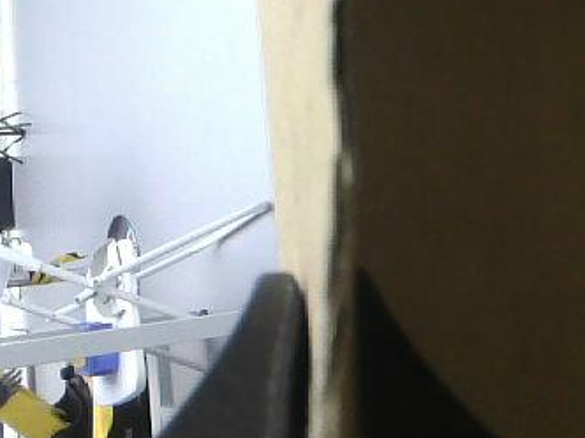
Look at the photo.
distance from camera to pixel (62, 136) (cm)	378
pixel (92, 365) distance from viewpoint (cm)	225
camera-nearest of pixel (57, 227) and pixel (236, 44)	pixel (236, 44)
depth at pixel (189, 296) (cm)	269
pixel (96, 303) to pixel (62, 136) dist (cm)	161
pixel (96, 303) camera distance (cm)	235
